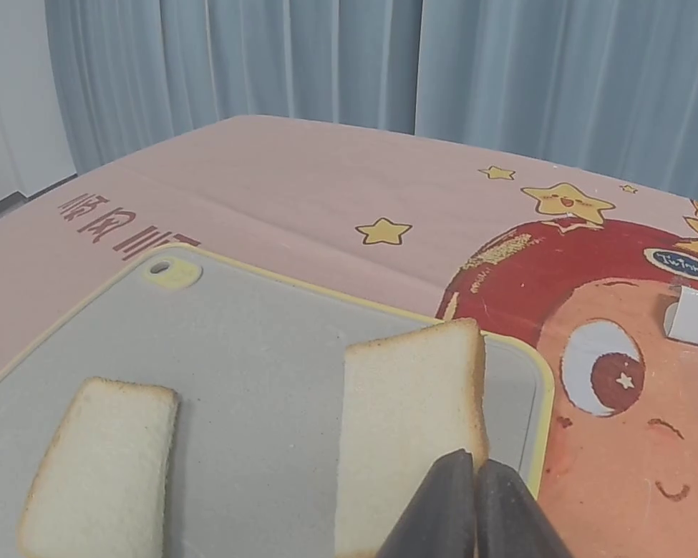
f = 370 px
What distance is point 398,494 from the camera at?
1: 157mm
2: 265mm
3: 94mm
3
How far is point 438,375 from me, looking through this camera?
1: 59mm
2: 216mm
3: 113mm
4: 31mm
3
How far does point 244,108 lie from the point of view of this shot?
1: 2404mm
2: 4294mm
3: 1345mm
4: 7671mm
3
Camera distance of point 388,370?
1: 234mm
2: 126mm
2
